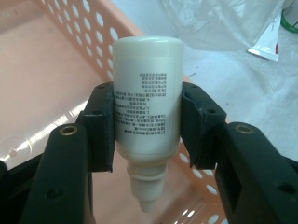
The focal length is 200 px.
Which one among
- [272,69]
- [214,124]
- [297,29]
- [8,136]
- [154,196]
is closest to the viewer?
[214,124]

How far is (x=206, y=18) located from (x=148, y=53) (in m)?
0.183

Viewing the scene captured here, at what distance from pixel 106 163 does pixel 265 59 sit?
228 millimetres

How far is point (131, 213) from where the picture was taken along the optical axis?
15.3cm

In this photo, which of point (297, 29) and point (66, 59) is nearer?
point (66, 59)

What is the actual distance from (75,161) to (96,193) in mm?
106

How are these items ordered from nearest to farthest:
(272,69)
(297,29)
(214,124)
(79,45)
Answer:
1. (214,124)
2. (79,45)
3. (272,69)
4. (297,29)

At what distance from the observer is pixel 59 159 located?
61 millimetres

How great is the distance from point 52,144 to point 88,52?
12.5 centimetres

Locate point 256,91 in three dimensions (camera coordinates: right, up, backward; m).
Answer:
(0.112, 0.022, -0.218)

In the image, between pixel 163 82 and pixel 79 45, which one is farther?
pixel 79 45

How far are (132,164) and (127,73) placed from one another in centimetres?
4.5

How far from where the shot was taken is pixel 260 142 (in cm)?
7.1

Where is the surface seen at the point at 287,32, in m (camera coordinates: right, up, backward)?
(0.170, 0.098, -0.260)

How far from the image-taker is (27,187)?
63 mm

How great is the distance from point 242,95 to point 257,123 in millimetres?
31

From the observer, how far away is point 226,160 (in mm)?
75

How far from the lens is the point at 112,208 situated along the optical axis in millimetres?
152

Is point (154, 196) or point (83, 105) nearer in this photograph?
point (154, 196)

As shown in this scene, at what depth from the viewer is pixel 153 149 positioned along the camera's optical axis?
0.093 m

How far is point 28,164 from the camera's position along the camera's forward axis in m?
0.068

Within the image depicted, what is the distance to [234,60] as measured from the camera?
0.744 ft

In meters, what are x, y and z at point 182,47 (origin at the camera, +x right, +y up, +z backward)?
(0.016, 0.031, -0.097)
